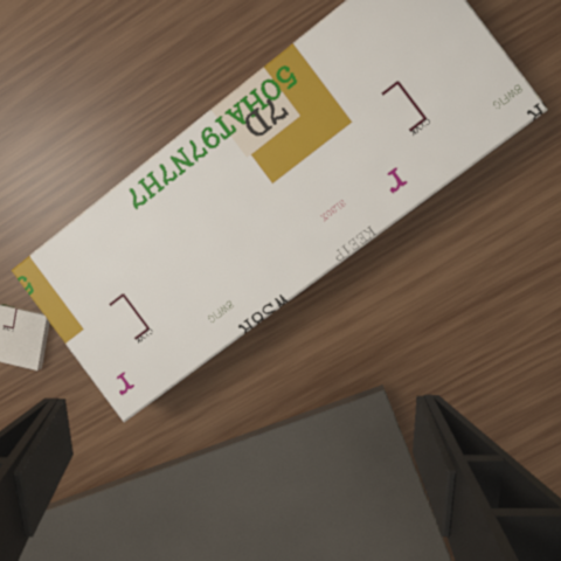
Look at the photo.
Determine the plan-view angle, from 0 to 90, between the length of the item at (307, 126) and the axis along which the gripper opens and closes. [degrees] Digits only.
36
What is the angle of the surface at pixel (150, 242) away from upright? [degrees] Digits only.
90
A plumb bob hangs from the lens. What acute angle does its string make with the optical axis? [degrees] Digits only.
6
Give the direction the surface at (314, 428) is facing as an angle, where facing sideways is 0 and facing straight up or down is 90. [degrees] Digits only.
90
